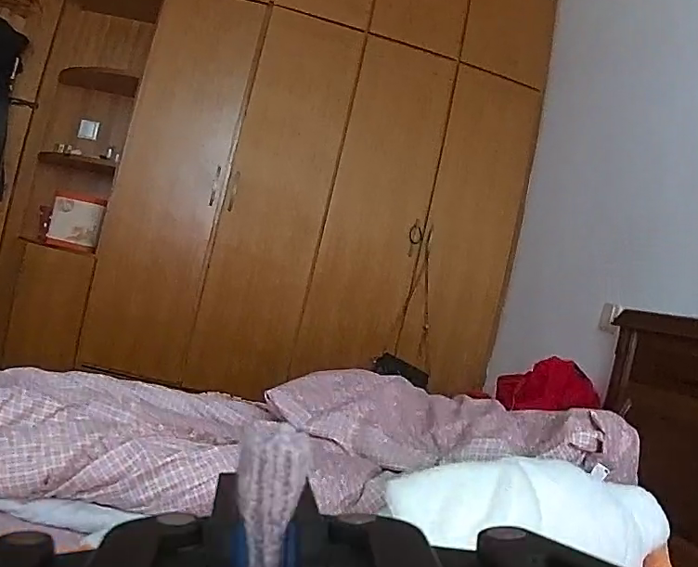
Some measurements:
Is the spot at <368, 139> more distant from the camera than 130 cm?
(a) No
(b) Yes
(b) Yes

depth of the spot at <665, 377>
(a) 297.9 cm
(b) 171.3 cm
(b) 171.3 cm

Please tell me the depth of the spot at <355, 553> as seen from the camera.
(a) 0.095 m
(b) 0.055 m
(a) 0.095 m

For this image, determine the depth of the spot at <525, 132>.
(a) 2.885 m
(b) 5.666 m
(a) 2.885 m

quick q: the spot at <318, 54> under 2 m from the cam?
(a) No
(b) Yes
(a) No

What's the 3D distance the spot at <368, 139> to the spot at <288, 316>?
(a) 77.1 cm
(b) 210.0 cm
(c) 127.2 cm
(a) 77.1 cm

